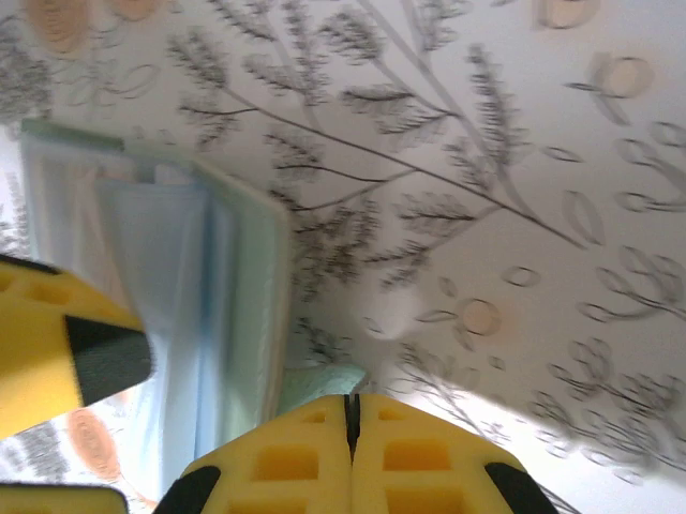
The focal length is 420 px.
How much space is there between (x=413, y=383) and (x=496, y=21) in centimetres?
8.5

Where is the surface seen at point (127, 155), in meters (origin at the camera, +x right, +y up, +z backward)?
(-0.074, 0.034, -0.141)

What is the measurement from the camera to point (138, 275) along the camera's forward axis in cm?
14.1

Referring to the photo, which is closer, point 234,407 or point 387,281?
point 387,281

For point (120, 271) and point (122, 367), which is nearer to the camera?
point (122, 367)

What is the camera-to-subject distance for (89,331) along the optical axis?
0.351 feet

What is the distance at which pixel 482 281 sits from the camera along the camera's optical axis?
0.310 ft

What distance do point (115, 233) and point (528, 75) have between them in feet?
0.448

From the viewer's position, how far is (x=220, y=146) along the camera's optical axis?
0.122 metres

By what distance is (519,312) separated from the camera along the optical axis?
9.2 centimetres

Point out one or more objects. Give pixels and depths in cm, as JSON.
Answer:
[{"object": "holder", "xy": [322, 381], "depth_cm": 11.8}]

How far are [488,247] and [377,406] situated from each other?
1.63 inches

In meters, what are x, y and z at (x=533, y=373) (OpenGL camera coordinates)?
(0.042, -0.026, -0.094)

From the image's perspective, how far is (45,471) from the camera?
0.781 ft

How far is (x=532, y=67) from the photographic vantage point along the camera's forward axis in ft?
0.264

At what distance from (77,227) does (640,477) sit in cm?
19.2

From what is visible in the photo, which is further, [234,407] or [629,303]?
[234,407]

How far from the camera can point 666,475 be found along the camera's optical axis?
85 millimetres
